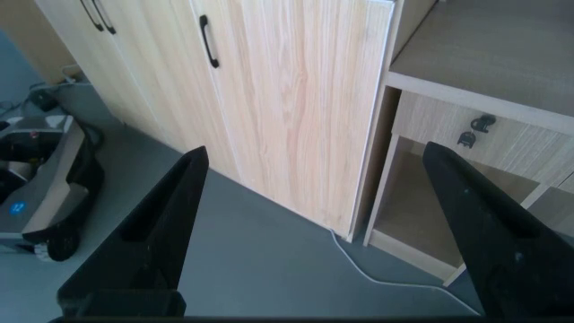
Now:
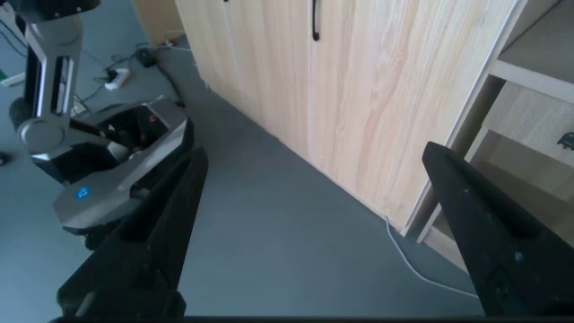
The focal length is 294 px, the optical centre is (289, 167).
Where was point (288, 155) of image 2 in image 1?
[222, 182]
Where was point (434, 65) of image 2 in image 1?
[334, 81]
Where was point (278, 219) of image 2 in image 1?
[221, 254]
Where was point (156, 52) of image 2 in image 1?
[56, 92]
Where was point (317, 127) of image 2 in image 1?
[242, 152]
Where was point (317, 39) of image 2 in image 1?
[216, 65]
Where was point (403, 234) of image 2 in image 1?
[349, 241]
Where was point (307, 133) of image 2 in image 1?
[234, 158]
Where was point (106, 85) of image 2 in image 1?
out of view
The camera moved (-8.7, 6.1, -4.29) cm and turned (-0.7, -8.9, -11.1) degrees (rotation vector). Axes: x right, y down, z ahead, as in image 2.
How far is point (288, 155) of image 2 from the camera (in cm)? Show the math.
Same point in image 1: (222, 182)
Lens distortion: small
Corrected for the turn = (222, 182) rotated by (0.7, 8.9, 11.1) degrees = (267, 170)
Disparity in x = 267 - 288 = -21 px
Pixels from centre = 267 - 289 = -22 px
Depth = (focal length * move right - pixels from centre * move ahead) / disparity = (294 * (-8.7) - (-22) * (-4.29)) / (-21) = (-2557.8 - 94.38) / (-21) = -2652.18 / (-21) = 126.3 cm
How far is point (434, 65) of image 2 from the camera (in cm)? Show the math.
Same point in image 1: (334, 81)
Lens distortion: small
Corrected for the turn = (334, 81) rotated by (0.7, 8.9, 11.1) degrees = (399, 89)
Disparity in x = 399 - 434 = -35 px
Pixels from centre = 399 - 289 = 110 px
Depth = (focal length * move right - pixels from centre * move ahead) / disparity = (294 * (-8.7) - 110 * (-4.29)) / (-35) = (-2557.8 - (-471.9)) / (-35) = -2085.9 / (-35) = 59.6 cm
